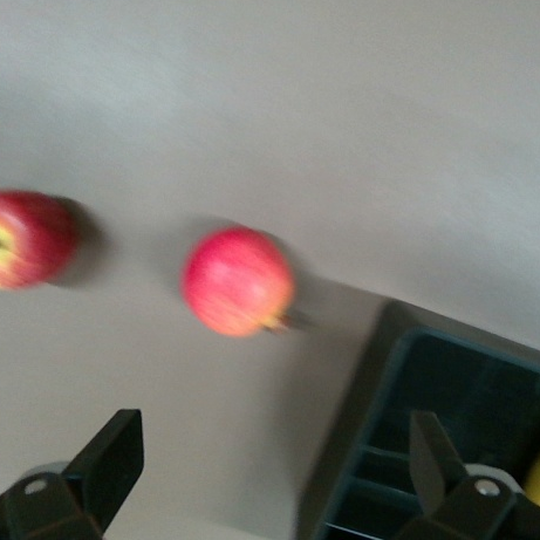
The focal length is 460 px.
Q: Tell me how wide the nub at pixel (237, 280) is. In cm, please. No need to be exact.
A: 8 cm
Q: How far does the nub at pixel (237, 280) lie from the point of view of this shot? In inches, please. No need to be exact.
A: 12 in
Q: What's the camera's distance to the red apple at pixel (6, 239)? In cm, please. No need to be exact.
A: 30 cm
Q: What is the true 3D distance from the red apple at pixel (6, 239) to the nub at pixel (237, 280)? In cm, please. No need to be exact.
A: 16 cm
